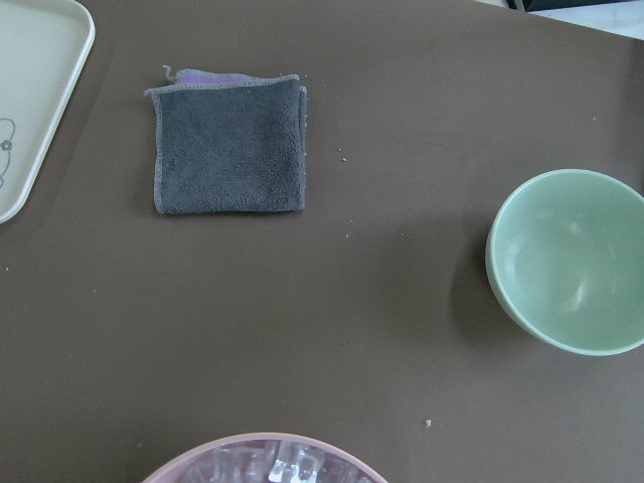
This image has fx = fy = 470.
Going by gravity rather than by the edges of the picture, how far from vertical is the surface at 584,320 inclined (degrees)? 40 degrees
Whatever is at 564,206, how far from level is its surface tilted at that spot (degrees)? 52 degrees
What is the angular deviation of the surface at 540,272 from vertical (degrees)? 86 degrees
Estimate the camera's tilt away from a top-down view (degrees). 14 degrees
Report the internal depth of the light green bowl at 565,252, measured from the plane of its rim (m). 0.047 meters
